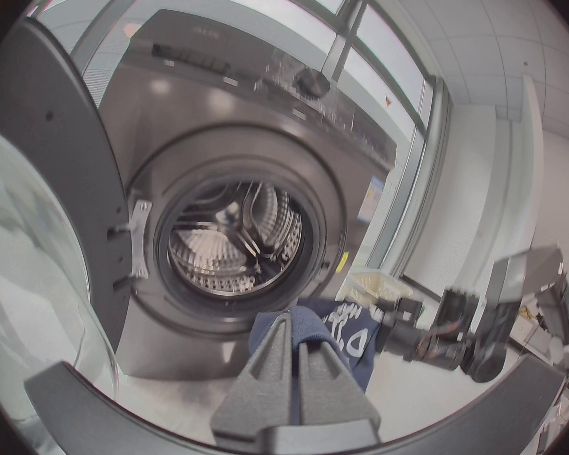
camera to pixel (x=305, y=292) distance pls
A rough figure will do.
41 cm.
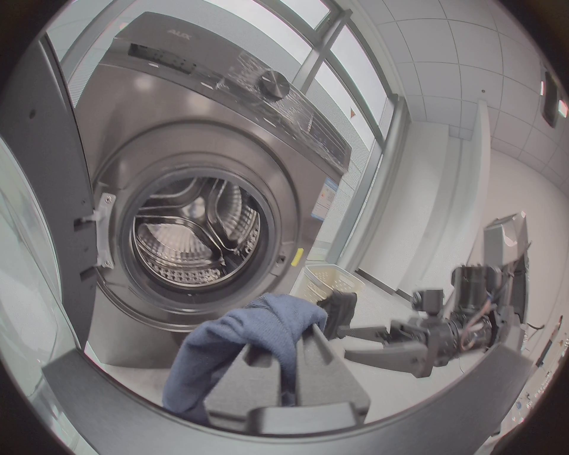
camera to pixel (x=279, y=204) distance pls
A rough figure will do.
34 cm.
